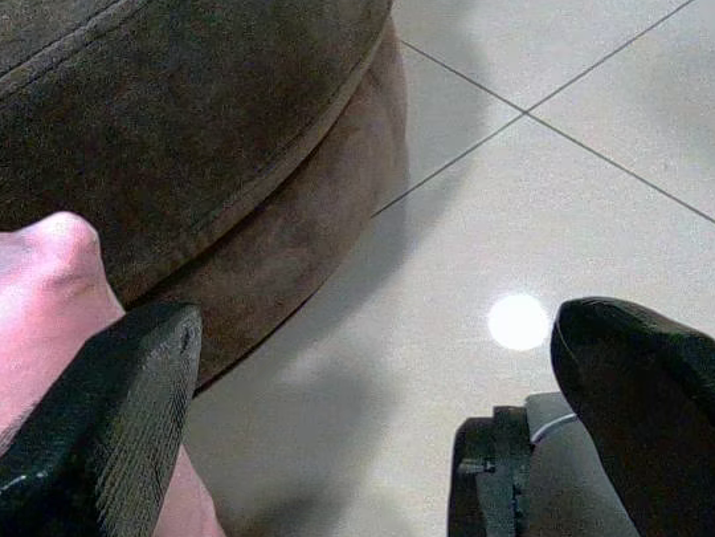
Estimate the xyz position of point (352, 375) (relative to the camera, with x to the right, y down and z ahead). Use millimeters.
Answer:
(-5, 97, 480)

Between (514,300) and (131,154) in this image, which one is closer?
(131,154)

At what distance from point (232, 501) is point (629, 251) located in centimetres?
40.7

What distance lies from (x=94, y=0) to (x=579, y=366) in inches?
9.74

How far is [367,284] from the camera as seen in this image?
0.531 metres

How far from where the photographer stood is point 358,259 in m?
0.551

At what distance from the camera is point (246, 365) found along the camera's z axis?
50.9 centimetres

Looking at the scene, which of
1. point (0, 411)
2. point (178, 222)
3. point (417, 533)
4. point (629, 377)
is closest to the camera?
point (629, 377)

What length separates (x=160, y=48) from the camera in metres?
0.262

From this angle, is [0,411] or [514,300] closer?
[0,411]

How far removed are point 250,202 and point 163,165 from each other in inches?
3.20

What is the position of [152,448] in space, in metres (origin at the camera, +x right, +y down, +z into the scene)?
(-0.029, 0.025, 0.074)

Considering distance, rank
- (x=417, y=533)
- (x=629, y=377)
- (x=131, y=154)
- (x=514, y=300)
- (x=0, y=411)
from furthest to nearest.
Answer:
(x=514, y=300) > (x=417, y=533) > (x=131, y=154) > (x=0, y=411) > (x=629, y=377)

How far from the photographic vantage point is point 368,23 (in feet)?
1.362

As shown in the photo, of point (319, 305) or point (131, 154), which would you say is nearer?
point (131, 154)

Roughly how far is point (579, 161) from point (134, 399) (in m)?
0.568

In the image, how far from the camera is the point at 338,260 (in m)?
0.533

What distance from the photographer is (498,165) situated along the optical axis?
580mm

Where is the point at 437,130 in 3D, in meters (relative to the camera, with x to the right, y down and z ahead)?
(0.093, -0.161, 0.633)

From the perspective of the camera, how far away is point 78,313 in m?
0.200

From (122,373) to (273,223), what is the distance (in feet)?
1.130

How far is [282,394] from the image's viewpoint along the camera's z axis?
0.485 metres
